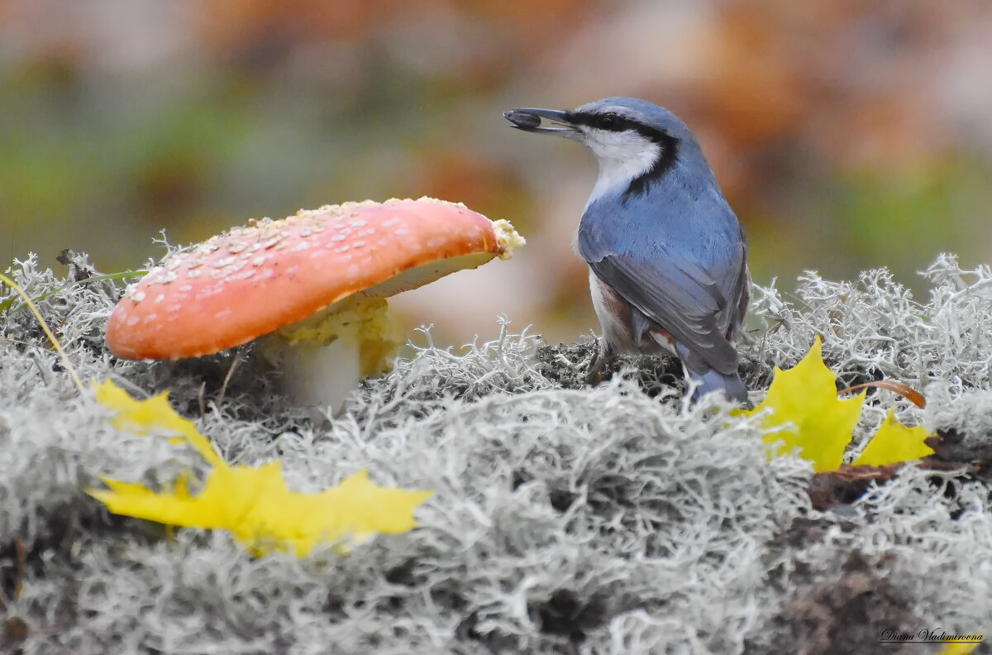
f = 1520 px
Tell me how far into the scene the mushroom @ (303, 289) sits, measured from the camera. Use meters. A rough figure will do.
0.45 m

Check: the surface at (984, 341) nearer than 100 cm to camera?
yes

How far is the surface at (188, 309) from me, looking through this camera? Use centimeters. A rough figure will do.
46 cm

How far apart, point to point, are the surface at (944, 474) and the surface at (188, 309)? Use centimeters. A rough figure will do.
23 cm

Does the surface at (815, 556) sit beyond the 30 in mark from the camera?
no

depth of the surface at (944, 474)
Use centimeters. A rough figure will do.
44 cm

